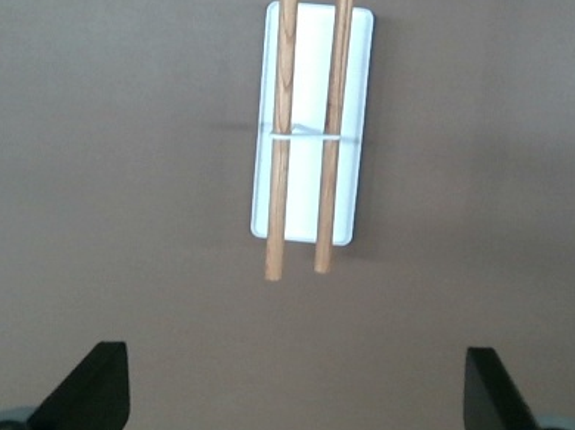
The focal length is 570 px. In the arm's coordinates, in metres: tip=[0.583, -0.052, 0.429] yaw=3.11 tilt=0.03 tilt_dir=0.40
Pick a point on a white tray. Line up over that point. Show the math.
White tray: pixel (314, 18)
Spot straight below the gripper: (334, 195)
Error right in the picture: about -0.018 m
Error up in the picture: about 0.164 m
Picture right, in the arm's axes = (cos(yaw), sin(yaw)) = (cos(3.11), sin(3.11)) = (-1.000, 0.032)
Picture up, in the arm's axes = (-sin(yaw), cos(yaw)) = (-0.032, -1.000)
Move = error right * picture right + error up * picture up = -0.018 * (-1.000, 0.032) + 0.164 * (-0.032, -1.000) = (0.013, -0.165) m
Goal = tip + move = (0.583, -0.052) + (0.013, -0.165) = (0.596, -0.217) m
Length of the move = sqrt(0.013^2 + (-0.165)^2) = 0.166 m
Lined up already (within 0.02 m)? 0.166 >= 0.02, so no
